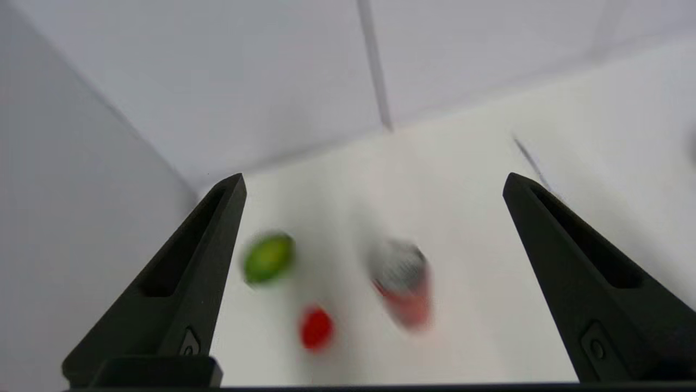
Depth-wise, which is further back, the surface at (320, 80) or the red can? Reply in plain English. Answer: The surface at (320, 80).
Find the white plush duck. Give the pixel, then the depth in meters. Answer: I can't answer that: there isn't a white plush duck in the photo.
Tell me by how much the surface at (661, 105) is farther from the camera than the surface at (116, 49). I need it in meters. A rough figure will do. Reply in plain English. Answer: by 0.10 meters
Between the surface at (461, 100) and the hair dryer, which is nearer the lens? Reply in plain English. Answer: I don't see the hair dryer anywhere in the frame.
